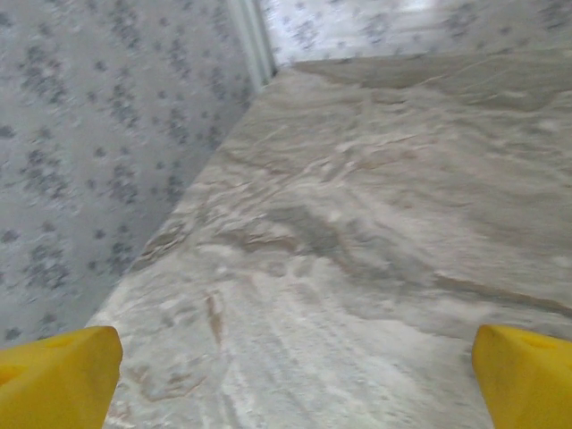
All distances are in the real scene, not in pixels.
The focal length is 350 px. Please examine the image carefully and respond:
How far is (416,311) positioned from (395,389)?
5.6 centimetres

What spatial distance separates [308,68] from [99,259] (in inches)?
16.43

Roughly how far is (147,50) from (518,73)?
1.463ft

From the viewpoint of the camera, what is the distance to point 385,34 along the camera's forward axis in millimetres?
533

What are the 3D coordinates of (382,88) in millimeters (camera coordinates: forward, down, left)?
(471, -171, -125)

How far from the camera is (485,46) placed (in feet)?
1.632

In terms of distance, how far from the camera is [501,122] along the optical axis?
36.7 cm

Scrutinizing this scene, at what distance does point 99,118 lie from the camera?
14.10 inches

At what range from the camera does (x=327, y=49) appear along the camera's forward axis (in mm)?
582

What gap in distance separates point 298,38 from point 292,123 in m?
0.215

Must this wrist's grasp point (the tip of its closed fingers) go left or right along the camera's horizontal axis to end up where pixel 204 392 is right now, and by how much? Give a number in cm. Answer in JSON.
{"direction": "left", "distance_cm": 6.1}

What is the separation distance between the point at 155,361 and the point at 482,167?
0.331 metres

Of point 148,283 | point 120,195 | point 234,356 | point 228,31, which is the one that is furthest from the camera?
point 228,31

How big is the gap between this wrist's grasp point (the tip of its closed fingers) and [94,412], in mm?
51

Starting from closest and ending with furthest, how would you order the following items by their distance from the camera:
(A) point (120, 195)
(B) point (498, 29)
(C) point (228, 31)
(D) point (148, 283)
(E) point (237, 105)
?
1. (D) point (148, 283)
2. (A) point (120, 195)
3. (B) point (498, 29)
4. (C) point (228, 31)
5. (E) point (237, 105)

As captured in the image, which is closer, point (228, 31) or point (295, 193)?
point (295, 193)

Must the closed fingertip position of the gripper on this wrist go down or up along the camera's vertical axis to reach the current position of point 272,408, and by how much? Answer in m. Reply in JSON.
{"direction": "down", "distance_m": 0.090}

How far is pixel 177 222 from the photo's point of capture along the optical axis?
14.74 inches

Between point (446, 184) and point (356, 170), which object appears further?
point (356, 170)

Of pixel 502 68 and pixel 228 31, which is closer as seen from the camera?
pixel 502 68

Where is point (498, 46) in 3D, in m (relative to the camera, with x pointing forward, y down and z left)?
(0.492, -0.239, -0.295)

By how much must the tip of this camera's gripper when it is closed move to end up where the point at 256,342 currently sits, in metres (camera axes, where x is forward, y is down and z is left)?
(0.166, 0.059, 0.027)

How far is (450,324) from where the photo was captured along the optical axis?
0.236 meters

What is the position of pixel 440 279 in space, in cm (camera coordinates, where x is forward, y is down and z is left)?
(26.1, 4.8, -11.2)

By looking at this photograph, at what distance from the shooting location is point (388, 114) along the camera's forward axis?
16.70 inches

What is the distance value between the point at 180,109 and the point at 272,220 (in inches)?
9.02

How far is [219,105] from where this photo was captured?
545mm
